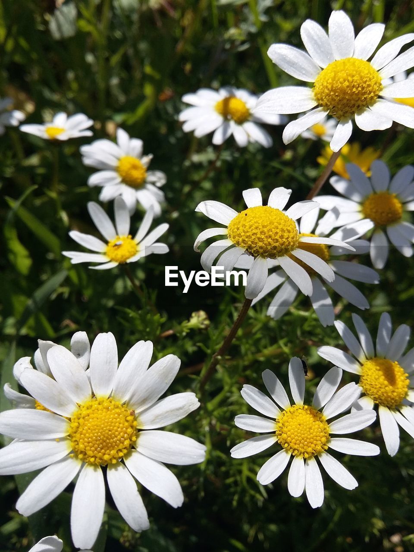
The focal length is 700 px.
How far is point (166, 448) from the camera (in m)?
0.121
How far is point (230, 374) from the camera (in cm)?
16.3
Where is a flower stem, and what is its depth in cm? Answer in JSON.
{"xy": [225, 343], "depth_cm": 14.0}
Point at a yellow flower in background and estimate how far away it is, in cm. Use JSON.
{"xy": [350, 158], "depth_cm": 20.4}
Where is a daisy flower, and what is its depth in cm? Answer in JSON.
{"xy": [264, 239], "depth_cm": 12.8}
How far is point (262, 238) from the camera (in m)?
0.128
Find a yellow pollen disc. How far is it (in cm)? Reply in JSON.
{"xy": [264, 232], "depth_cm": 12.8}
